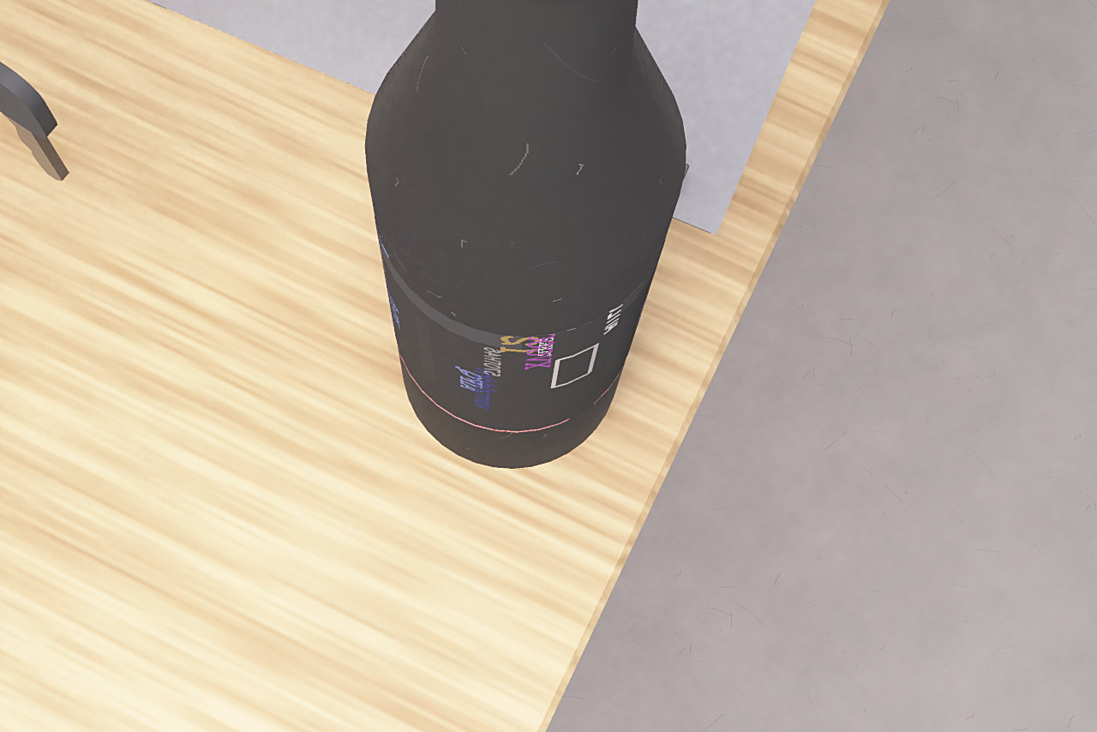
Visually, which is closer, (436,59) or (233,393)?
(436,59)

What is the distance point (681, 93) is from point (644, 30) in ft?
0.076

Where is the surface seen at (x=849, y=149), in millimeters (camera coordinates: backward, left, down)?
(-1274, -264, -190)

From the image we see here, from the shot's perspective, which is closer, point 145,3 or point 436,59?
point 436,59

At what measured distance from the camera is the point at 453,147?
0.780 ft

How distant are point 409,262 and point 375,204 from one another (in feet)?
0.041

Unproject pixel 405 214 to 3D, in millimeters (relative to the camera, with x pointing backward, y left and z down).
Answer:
(-258, 25, -27)

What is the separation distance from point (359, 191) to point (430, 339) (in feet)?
0.398

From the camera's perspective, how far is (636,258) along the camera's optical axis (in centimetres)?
26.5

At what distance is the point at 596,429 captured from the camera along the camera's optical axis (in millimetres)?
398

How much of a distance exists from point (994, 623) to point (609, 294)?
0.973 meters

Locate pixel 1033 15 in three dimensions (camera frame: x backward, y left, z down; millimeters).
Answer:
(-1322, -441, -319)

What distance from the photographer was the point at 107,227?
1.341ft

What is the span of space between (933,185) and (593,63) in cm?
110.9

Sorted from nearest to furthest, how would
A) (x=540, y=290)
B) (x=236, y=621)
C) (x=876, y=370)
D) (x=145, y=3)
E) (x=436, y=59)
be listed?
(x=436, y=59)
(x=540, y=290)
(x=236, y=621)
(x=145, y=3)
(x=876, y=370)

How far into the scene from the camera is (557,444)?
1.240 ft

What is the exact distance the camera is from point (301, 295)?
1.330 ft

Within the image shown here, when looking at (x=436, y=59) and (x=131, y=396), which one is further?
(x=131, y=396)

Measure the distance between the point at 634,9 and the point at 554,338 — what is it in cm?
8.7

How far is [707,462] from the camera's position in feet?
3.891

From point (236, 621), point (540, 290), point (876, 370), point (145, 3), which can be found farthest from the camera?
point (876, 370)

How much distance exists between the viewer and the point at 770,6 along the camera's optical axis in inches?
17.26

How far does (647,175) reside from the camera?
0.253 metres
